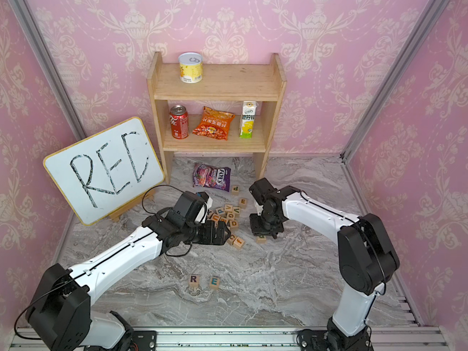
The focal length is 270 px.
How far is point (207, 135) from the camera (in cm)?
98.1
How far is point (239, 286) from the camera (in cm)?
86.2
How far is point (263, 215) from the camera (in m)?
0.791
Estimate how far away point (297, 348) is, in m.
0.759
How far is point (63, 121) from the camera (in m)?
1.049
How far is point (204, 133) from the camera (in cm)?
98.1
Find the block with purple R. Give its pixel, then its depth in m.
(194, 281), 0.844 m
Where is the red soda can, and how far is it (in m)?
(179, 116), 0.910 m
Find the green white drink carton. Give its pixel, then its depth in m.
(248, 113), 0.910 m
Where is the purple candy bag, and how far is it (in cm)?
(204, 175), 110.5 cm
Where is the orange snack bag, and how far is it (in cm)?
(216, 124), 98.2 cm
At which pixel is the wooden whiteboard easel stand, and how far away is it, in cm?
(115, 217), 97.6 cm
